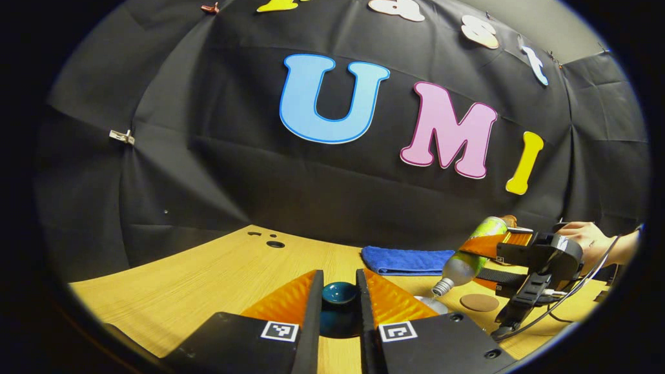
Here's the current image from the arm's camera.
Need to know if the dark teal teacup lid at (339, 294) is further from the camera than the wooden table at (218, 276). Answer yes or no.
no
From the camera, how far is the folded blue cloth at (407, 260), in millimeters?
514 mm
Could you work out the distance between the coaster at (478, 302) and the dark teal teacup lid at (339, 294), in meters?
0.390 m
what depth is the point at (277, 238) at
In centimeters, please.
62.6 cm
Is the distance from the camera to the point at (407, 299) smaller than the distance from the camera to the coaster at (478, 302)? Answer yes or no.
yes
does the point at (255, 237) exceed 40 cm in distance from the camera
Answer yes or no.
yes
